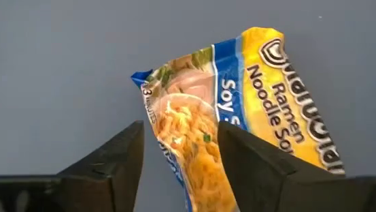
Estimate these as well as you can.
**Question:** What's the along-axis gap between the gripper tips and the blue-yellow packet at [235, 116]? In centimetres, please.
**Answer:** 2.3 centimetres

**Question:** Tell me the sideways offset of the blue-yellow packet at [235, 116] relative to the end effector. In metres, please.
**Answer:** right: 0.034 metres

